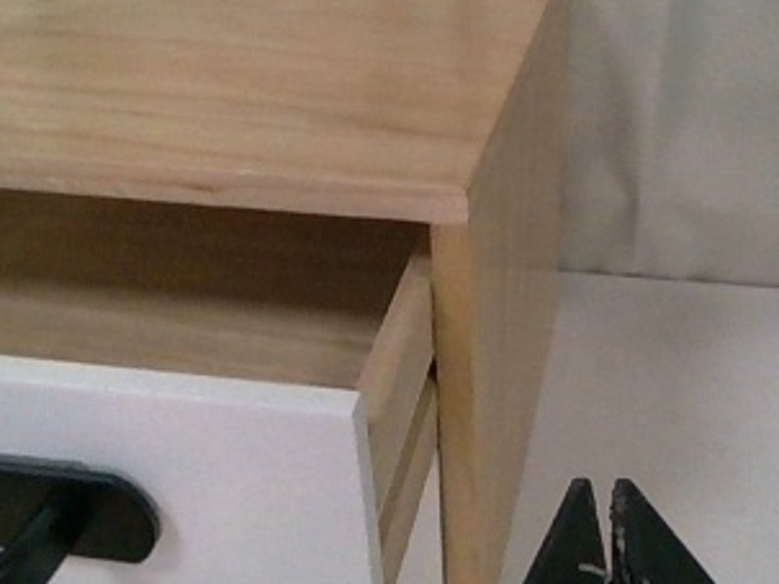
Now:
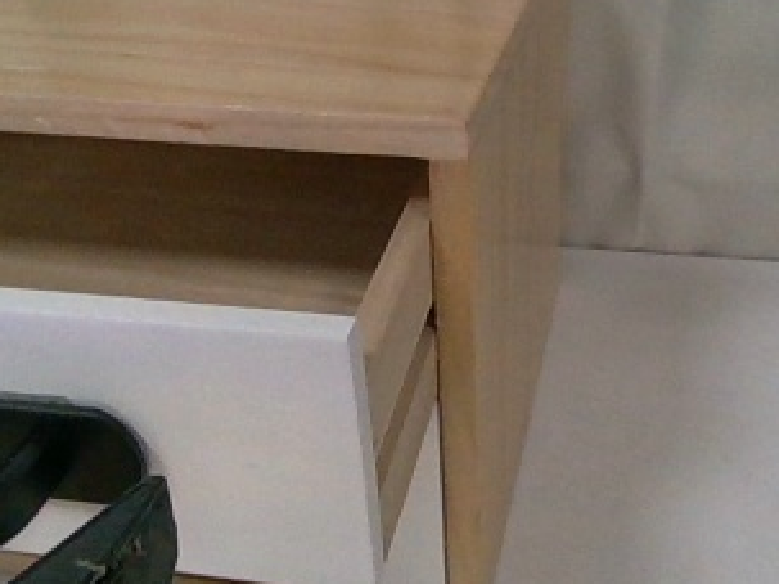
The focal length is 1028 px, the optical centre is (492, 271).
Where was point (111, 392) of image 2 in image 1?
[127, 459]
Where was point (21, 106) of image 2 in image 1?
[36, 165]
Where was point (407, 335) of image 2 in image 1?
[409, 394]
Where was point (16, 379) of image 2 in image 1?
[35, 445]
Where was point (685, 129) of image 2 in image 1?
[681, 160]
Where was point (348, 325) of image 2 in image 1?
[352, 400]
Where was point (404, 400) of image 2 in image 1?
[406, 454]
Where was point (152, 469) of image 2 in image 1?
[165, 530]
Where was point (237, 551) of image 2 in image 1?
out of view
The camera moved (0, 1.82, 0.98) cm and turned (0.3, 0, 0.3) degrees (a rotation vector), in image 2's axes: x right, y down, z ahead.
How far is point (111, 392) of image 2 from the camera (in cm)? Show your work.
Same point in image 1: (127, 459)
Lens distortion: small
Corrected for the turn = (127, 459) rotated by (-0.3, 0, -0.3) degrees = (128, 466)
Disparity in y = 466 - 392 = 74 px
Pixels from centre = 466 - 271 = 195 px
Depth = (focal length · move down - pixels from centre · move ahead) / disparity = (1028 · 1.82 - 195 · 0.98) / 74 = (1870.96 - 191.1) / 74 = 1679.86 / 74 = 22.7 cm
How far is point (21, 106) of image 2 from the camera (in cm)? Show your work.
Same point in image 1: (36, 165)
Lens distortion: small
Corrected for the turn = (36, 165) rotated by (-0.3, 0, -0.3) degrees = (36, 173)
Disparity in y = 173 - 106 = 67 px
Pixels from centre = 173 - 271 = -98 px
Depth = (focal length · move down - pixels from centre · move ahead) / disparity = (1028 · 1.82 - (-98) · 0.98) / 67 = (1870.96 - (-96.04)) / 67 = 1967 / 67 = 29.4 cm
